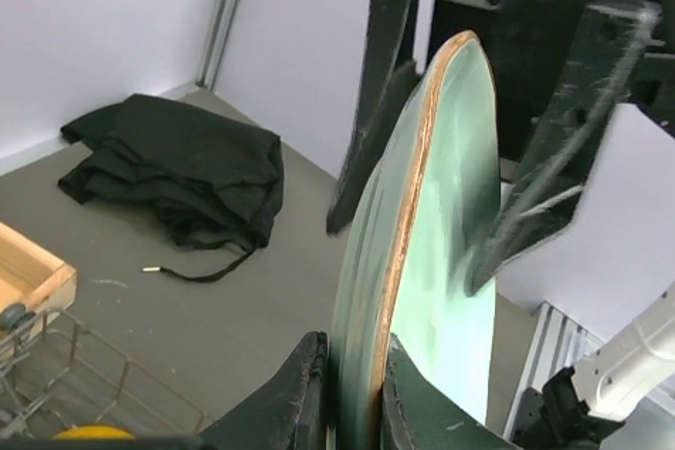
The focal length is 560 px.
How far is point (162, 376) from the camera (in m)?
0.593
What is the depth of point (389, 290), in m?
0.121
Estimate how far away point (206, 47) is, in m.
0.967
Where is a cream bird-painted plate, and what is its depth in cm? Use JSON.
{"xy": [427, 257], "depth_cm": 19.8}
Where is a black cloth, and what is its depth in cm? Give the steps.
Location: (206, 169)
Endpoints: (86, 158), (273, 220)
Size in the image = √((273 - 86)² + (220 - 158)²) = 197 px
True size ≈ 25.2 cm
Distance = focal length · true size / size in the image = 560 · 25.2 / 197 = 71.6 cm
